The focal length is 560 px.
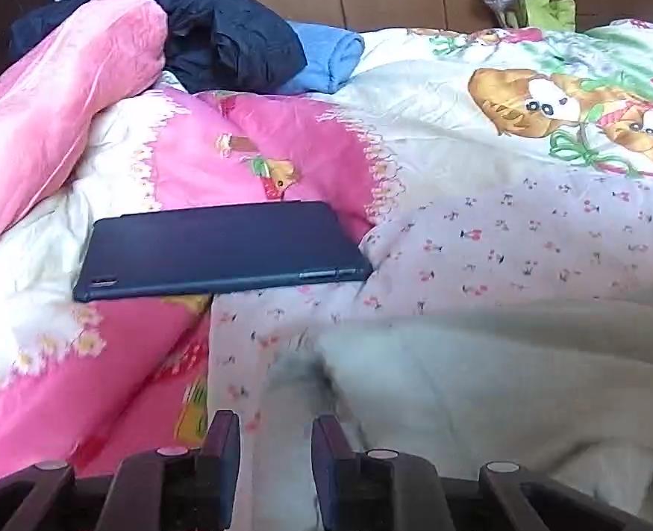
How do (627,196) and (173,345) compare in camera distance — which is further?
(627,196)

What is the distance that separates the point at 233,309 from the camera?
1.318ft

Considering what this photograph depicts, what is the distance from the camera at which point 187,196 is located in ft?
1.830

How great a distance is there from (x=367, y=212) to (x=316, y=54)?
15.97 inches

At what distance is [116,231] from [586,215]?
16.83 inches

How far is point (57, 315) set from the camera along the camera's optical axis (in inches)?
13.83

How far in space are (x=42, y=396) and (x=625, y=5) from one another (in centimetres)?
329.3

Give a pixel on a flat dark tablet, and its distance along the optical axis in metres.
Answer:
[216,249], 0.472 metres

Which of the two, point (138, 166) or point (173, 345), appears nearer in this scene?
point (173, 345)

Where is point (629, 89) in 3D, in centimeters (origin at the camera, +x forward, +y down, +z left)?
(69.1, -25.7, -44.3)

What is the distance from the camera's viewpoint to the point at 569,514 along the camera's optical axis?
0.080 meters

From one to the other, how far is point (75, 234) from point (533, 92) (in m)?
0.579

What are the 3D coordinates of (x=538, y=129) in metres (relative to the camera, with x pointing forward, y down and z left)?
(0.639, -0.168, -0.263)

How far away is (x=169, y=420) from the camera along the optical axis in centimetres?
29.8

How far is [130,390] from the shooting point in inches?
12.96

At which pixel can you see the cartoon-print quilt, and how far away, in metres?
(530, 129), 0.644 metres

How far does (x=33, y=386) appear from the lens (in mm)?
296

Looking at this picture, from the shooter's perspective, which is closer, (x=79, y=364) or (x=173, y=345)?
(x=79, y=364)

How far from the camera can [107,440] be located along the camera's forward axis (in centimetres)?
29.0
